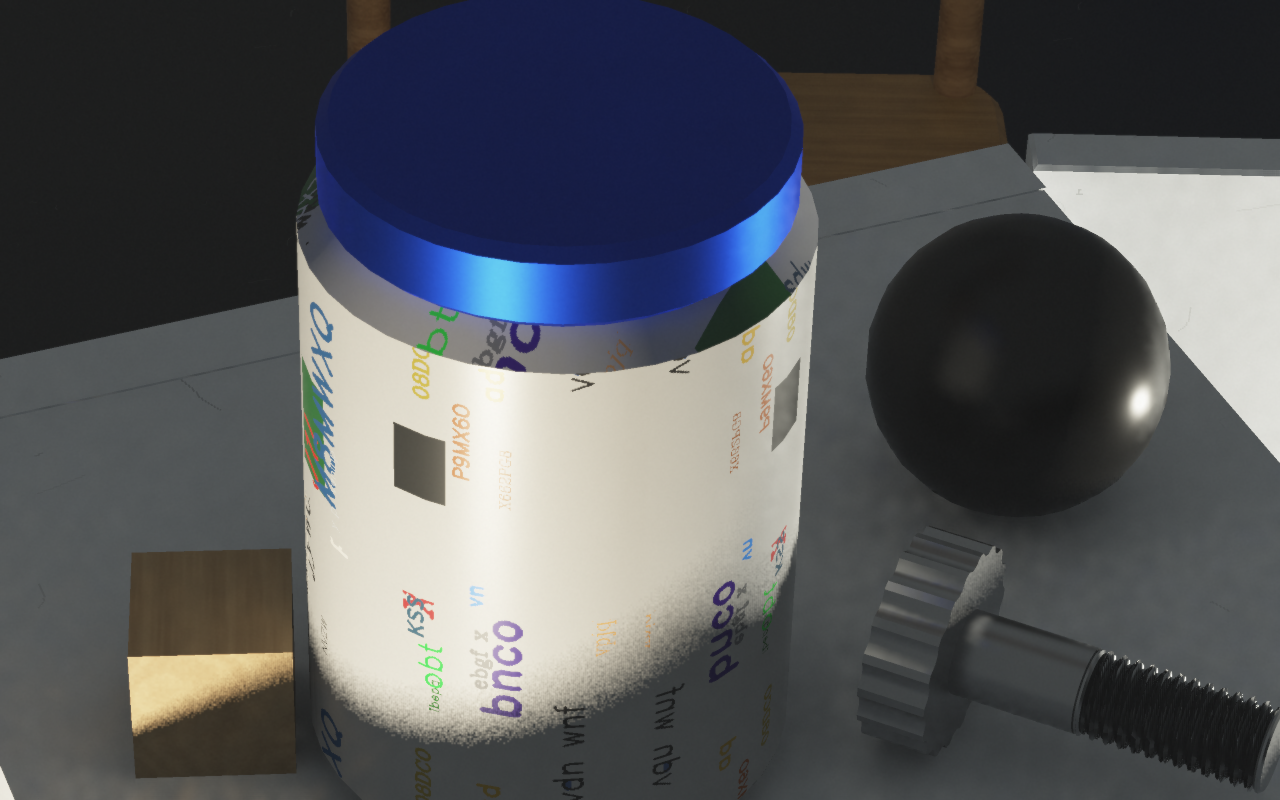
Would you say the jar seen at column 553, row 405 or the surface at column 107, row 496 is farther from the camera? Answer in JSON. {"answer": "surface at column 107, row 496"}
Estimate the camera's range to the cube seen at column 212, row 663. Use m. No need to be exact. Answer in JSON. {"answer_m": 0.68}
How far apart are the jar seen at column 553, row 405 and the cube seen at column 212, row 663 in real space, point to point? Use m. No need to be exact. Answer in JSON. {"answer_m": 0.10}
